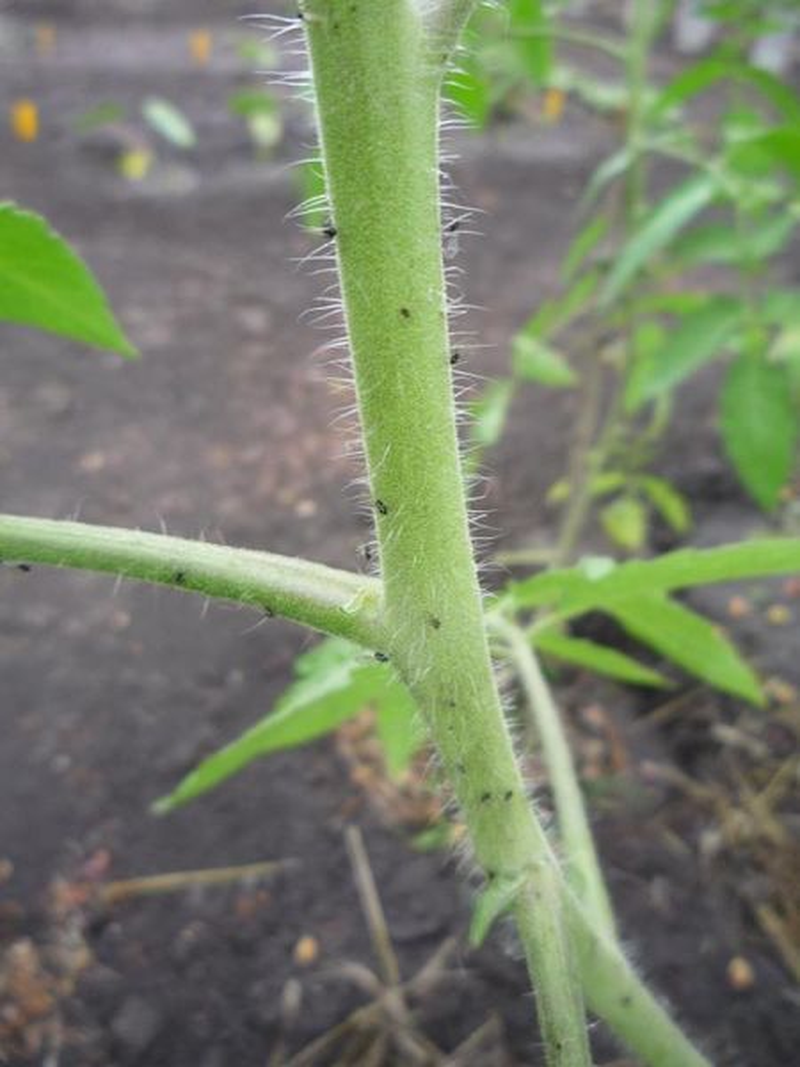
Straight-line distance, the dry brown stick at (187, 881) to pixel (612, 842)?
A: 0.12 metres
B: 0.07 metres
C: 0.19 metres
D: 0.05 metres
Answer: C
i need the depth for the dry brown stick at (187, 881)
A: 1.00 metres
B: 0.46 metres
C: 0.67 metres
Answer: C
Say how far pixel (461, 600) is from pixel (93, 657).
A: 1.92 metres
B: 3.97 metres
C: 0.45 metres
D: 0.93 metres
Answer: C
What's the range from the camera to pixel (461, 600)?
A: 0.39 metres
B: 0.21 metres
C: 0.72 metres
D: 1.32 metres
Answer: A
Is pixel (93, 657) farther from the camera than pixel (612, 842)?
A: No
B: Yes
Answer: B
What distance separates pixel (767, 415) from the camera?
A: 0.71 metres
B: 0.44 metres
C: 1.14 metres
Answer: A
